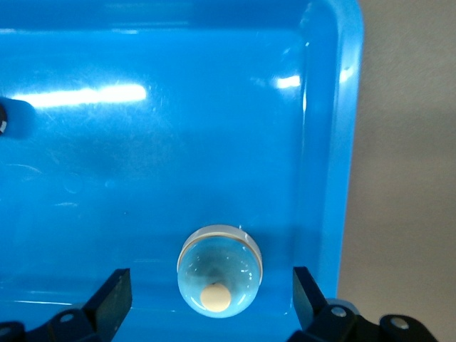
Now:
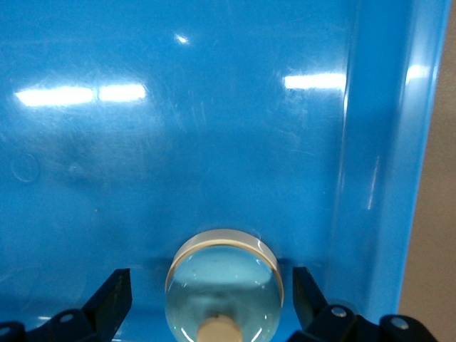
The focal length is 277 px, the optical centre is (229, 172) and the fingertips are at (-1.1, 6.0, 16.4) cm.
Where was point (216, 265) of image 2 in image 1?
[213, 251]
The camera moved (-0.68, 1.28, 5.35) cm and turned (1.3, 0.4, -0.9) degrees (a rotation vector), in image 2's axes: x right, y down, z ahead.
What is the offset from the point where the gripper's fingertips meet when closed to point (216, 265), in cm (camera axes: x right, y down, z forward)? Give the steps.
In image 1: (213, 251)
Lens distortion: small
Corrected for the turn = (213, 251) rotated by (-1.3, -0.4, 0.9) degrees = (210, 258)
Shift in y = 258 - 265 = -7 px, too small to triangulate
Depth: about 12.8 cm
Right of the camera = (x - centre x) * depth / focal length = (216 - 229) * 12.8 / 277 = -0.6 cm
Down from the camera = (y - centre y) * depth / focal length = (265 - 172) * 12.8 / 277 = 4.3 cm
From the fingertips = (right, down, depth) - fingertips = (-0.6, 4.3, 12.8) - (-1.1, 6.0, 16.4) = (0.5, -1.7, -3.6) cm
Between the fingers? no
